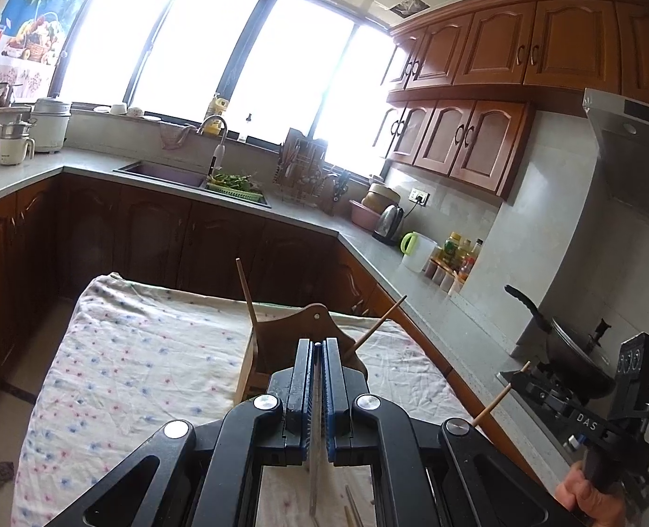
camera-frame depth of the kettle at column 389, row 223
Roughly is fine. 1.6 metres
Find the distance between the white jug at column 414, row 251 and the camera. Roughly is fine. 1.3 metres
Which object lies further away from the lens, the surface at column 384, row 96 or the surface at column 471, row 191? the surface at column 384, row 96
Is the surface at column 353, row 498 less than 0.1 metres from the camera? no
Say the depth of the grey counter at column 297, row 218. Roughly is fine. 1.4 metres
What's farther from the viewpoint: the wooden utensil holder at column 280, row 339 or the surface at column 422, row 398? the surface at column 422, row 398
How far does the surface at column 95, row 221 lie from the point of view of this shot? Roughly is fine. 1.0 metres
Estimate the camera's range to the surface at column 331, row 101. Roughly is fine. 1.9 metres
